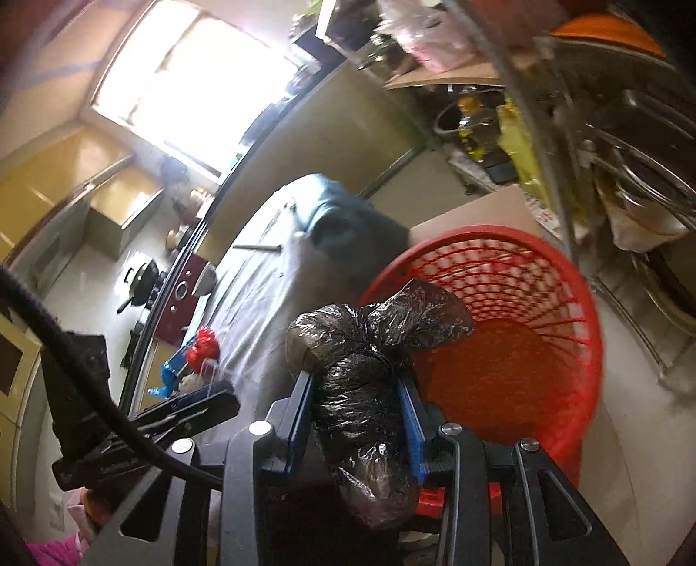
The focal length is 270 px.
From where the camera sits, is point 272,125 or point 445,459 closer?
point 445,459

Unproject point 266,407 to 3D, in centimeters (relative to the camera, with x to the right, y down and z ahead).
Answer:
(-8.4, 9.9, 24.4)

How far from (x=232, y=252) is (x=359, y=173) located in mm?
1005

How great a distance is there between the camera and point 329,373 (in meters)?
0.109

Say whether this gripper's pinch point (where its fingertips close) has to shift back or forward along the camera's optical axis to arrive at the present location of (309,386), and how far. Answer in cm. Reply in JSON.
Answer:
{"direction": "back", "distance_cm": 2.6}

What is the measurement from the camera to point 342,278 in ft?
0.962

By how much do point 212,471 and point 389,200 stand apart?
1524 millimetres

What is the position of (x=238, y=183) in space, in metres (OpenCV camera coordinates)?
(-0.678, -0.746, 1.385)

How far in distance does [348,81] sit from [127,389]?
5.641ft

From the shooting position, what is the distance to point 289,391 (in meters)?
0.249

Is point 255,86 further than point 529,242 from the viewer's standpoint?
Yes

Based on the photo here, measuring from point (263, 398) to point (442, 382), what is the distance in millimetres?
201

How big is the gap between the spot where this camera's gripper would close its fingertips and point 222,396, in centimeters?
9.7

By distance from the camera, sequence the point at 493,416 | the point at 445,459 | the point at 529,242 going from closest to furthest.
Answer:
the point at 445,459 < the point at 529,242 < the point at 493,416

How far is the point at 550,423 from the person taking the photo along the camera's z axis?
182mm

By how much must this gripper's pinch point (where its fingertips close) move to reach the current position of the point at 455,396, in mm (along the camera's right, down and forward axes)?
(116, 64, 147)

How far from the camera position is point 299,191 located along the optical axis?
511mm

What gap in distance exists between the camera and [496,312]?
274mm

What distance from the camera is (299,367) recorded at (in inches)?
4.81

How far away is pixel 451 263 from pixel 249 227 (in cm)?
67.6

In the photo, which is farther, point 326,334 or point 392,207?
point 392,207

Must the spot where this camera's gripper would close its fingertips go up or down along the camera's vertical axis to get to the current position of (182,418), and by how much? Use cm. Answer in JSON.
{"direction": "down", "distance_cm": 3.7}

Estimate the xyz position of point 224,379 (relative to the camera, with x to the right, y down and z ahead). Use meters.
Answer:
(-0.187, 0.106, 0.355)

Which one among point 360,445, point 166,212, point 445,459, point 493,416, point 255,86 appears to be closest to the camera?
point 445,459

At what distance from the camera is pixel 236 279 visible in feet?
1.858

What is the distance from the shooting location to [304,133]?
1242mm

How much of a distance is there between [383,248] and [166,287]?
1097 mm
